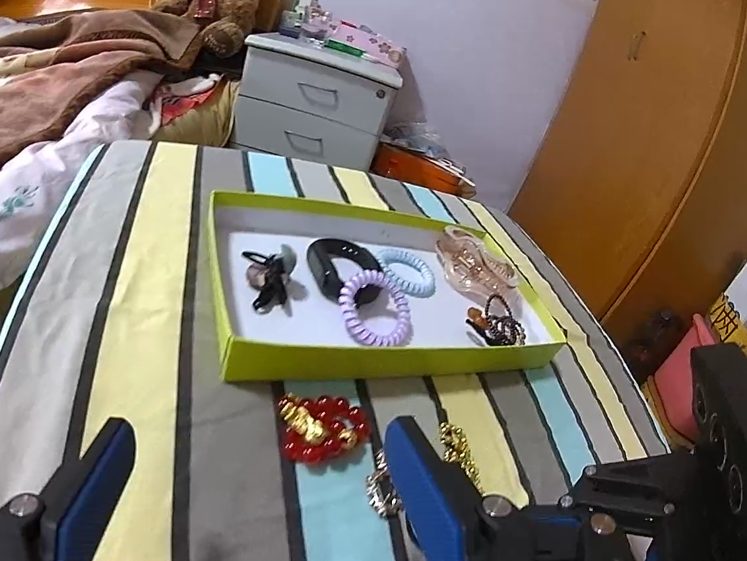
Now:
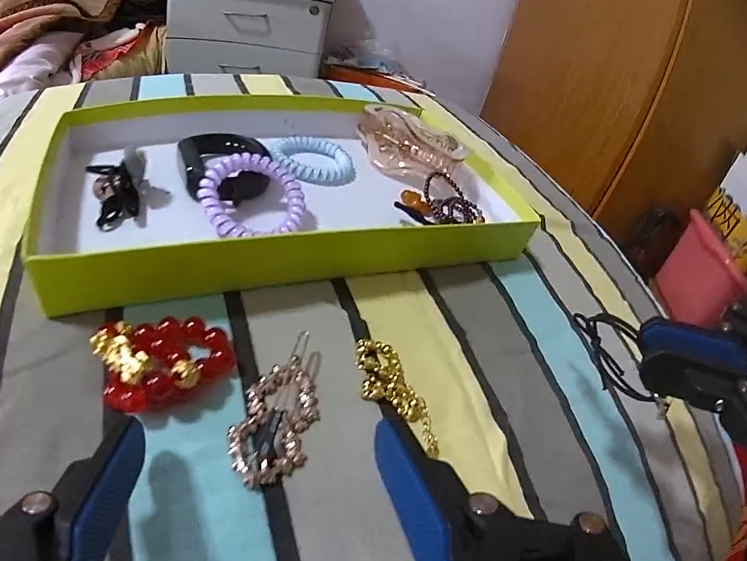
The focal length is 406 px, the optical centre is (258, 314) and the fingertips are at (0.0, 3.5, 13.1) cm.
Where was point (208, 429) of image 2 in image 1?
[353, 476]
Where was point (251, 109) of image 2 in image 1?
[359, 218]
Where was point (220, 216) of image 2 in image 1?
[354, 320]
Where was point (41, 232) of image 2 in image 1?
[224, 312]
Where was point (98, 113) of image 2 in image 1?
[239, 198]
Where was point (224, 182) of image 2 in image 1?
[357, 291]
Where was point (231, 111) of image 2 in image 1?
[344, 218]
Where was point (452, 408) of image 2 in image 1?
[495, 475]
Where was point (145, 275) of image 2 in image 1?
[310, 363]
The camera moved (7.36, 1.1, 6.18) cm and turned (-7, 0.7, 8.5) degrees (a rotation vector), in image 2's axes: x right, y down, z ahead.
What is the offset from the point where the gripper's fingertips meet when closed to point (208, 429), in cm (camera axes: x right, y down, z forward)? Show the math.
In image 1: (353, 476)
Lens distortion: too large to triangulate
Depth by eye: about 13.9 cm
Right of the camera = (x - centre x) * depth / focal length = (208 - 258) * 13.9 / 406 = -1.7 cm
Down from the camera = (y - centre y) * depth / focal length = (429 - 314) * 13.9 / 406 = 3.9 cm
From the fingertips = (right, down, depth) - fingertips = (-1.7, 3.9, 13.9) - (0.0, 3.5, 13.1) = (-1.7, 0.4, 0.8) cm
Is that point where the fingertips would close? maybe
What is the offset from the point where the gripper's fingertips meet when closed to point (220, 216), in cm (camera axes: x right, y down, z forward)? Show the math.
In image 1: (354, 320)
Lens distortion: small
With the camera's turn undone = (354, 320) rotated by (7, -0.7, -8.5) degrees = (346, 256)
Disparity in x = 346 - 220 = 126 px
Pixels from centre = 346 - 258 = 88 px
Depth = (focal length * move right - pixels from centre * move ahead) / disparity = (406 * 7.36 - 88 * 6.18) / 126 = (2988.16 - 543.84) / 126 = 2444.32 / 126 = 19.4 cm
Right of the camera = (x - centre x) * depth / focal length = (220 - 258) * 19.4 / 406 = -1.8 cm
Down from the camera = (y - centre y) * depth / focal length = (216 - 314) * 19.4 / 406 = -4.7 cm
From the fingertips = (right, down, depth) - fingertips = (-1.8, -4.7, 19.4) - (0.0, 3.5, 13.1) = (-1.8, -8.2, 6.3) cm
Is that point where the fingertips would close? no
